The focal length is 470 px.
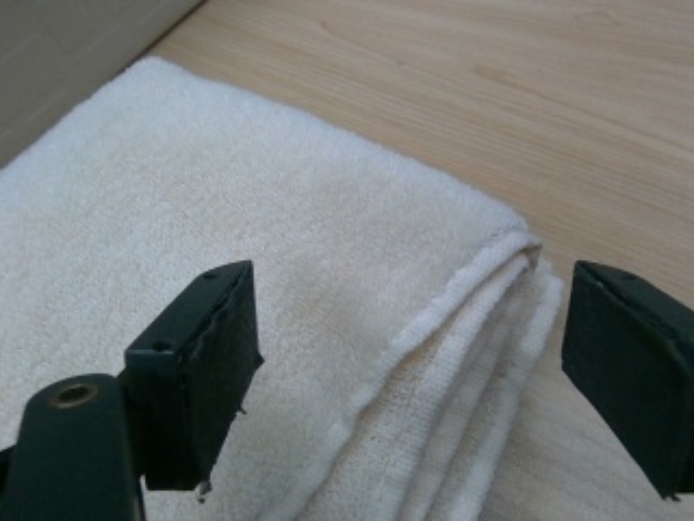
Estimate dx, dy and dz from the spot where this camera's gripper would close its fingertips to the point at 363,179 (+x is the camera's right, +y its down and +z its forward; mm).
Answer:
(-10, -29, 8)

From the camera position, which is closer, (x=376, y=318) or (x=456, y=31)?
(x=376, y=318)

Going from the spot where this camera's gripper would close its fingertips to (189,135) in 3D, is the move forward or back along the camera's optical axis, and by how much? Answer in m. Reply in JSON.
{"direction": "forward", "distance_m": 0.023}

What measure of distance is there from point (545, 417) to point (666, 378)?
7.5cm

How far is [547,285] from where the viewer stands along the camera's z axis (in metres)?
0.13

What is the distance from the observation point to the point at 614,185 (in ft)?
0.56

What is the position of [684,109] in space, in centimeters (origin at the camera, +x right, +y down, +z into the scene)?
(13.8, -6.2, 18.4)

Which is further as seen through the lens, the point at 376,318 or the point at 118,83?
the point at 118,83

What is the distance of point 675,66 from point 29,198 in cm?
24.8

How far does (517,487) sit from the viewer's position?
4.99 inches

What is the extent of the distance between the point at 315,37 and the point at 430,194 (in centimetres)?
16.8

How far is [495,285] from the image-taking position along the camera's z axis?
10.5 cm

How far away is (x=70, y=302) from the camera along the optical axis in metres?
0.12

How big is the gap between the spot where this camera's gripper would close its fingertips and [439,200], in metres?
0.02

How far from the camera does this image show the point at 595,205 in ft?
0.55

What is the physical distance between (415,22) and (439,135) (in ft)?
0.26

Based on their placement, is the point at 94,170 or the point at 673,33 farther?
the point at 673,33

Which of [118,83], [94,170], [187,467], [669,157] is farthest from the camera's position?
[669,157]

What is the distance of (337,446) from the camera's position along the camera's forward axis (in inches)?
4.01

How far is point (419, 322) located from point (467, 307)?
0.01 m

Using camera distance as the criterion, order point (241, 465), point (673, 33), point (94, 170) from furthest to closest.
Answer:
point (673, 33)
point (94, 170)
point (241, 465)

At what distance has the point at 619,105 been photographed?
0.19 m

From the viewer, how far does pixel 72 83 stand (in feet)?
0.76

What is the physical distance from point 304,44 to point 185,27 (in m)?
0.08

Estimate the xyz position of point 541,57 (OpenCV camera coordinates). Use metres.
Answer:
(0.090, -0.094, 0.212)

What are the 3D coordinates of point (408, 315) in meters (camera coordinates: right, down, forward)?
(0.014, 0.012, 0.105)

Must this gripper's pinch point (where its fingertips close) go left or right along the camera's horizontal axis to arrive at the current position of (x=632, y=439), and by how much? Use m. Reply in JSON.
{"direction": "right", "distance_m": 0.033}
